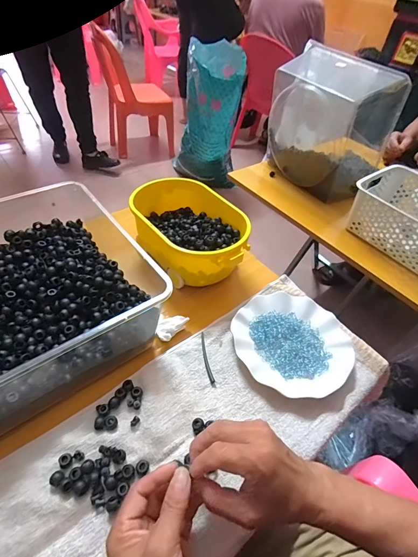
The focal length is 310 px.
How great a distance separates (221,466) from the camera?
0.913 feet

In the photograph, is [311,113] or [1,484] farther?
[311,113]

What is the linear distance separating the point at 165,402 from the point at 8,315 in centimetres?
25.0

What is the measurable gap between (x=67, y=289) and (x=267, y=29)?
1788 millimetres

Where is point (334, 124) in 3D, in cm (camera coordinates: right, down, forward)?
(55.5, -68.1, 136.8)

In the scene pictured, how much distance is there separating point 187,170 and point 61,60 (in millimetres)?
791

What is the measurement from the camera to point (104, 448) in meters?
0.374

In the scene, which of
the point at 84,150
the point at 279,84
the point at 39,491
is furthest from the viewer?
the point at 84,150

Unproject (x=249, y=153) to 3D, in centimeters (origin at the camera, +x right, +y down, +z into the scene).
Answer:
(30.2, -93.0, 230.3)

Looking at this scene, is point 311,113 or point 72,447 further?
point 311,113

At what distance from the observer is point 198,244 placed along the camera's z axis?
56.5cm

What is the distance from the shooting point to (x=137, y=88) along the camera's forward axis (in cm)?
199.3

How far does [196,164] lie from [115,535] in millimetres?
1604

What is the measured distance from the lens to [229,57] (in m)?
1.449

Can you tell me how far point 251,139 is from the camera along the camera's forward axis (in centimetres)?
222.1

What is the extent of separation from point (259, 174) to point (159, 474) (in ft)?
2.647

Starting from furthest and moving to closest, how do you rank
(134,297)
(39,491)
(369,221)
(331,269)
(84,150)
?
(84,150)
(331,269)
(369,221)
(134,297)
(39,491)

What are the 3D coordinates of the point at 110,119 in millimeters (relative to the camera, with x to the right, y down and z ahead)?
(-619, -994, 1942)

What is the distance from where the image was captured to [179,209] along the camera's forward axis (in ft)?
2.185

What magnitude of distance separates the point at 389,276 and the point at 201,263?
480mm

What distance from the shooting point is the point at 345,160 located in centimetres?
98.3

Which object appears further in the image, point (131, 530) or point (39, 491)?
point (39, 491)

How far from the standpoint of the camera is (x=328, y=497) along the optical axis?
295 mm
